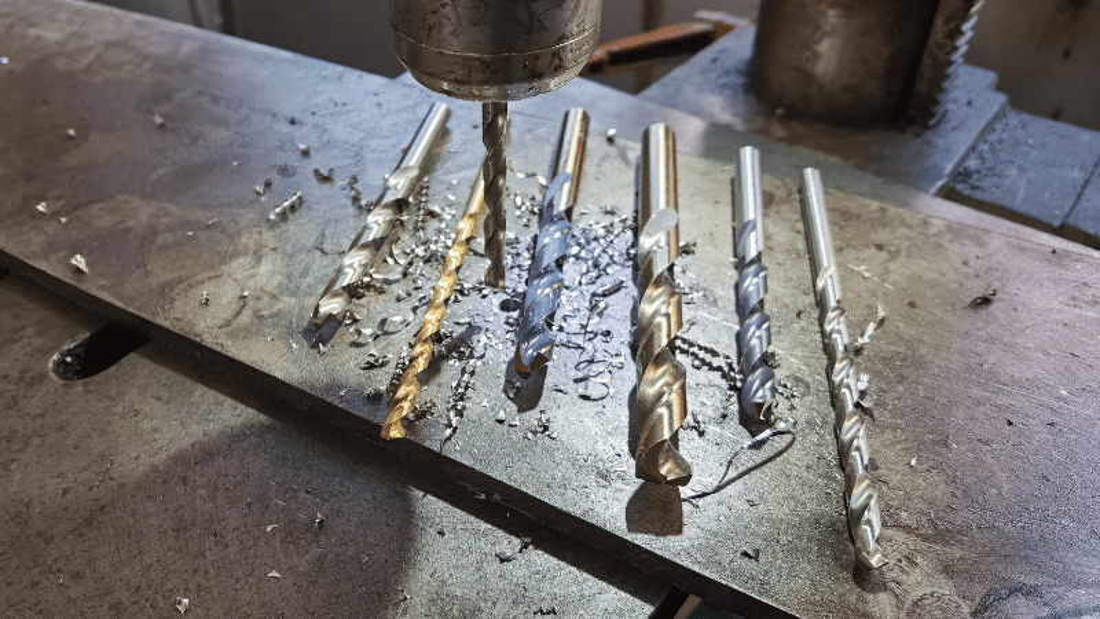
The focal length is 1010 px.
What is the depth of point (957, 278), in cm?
32.7
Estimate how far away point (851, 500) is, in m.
0.26
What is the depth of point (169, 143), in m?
0.38
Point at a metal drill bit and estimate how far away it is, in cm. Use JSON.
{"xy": [842, 377], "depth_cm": 28.8}
